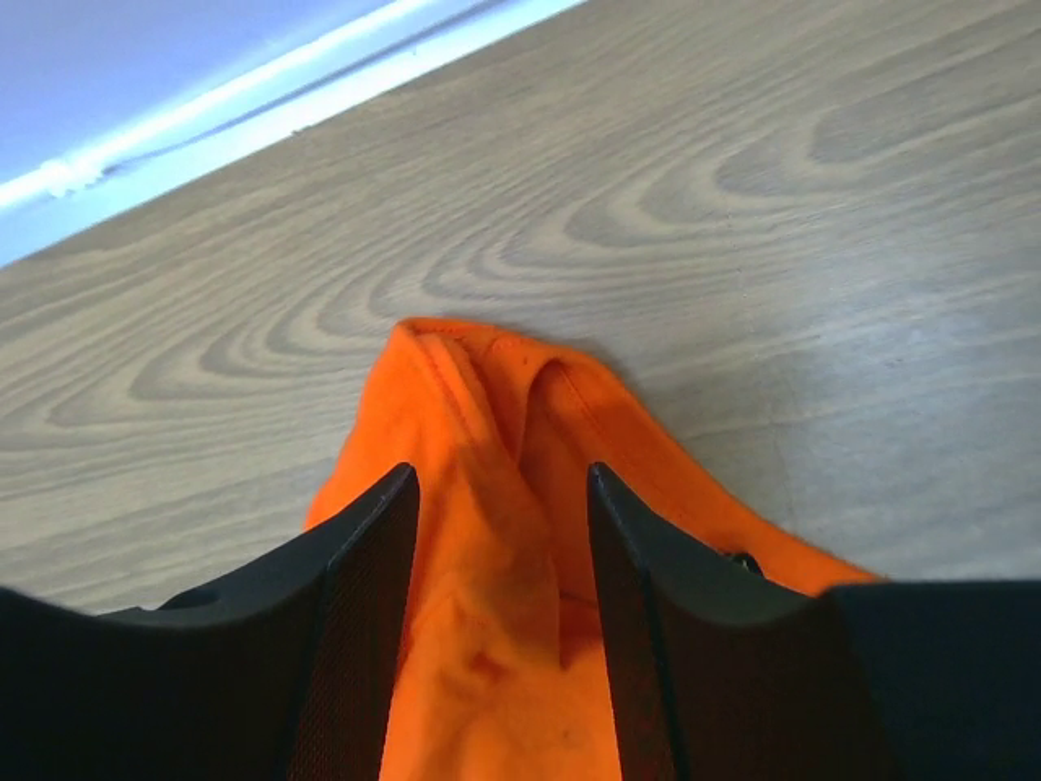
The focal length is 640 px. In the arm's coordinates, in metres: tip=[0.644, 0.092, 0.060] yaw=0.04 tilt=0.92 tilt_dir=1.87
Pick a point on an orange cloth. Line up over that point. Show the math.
Orange cloth: at (500, 415)
Going straight down, the gripper lands at: (539, 465)
Offset right in the image ~ -0.009 m
Offset up in the image ~ 0.013 m
Image right, in the arm's axes = (cos(yaw), sin(yaw)) = (cos(0.04), sin(0.04)) = (0.999, 0.040)
Image up, in the arm's axes = (-sin(yaw), cos(yaw)) = (-0.040, 0.999)
Move = offset right * image right + offset up * image up = -0.009 * (0.999, 0.040) + 0.013 * (-0.040, 0.999) = (-0.010, 0.013) m
New position = tip + move = (0.644, 0.092) + (-0.010, 0.013) = (0.634, 0.105) m
Distance to move = sqrt((-0.010)**2 + 0.013**2) = 0.016 m
Already lined up (within 0.02 m)? 0.016 < 0.02, so yes
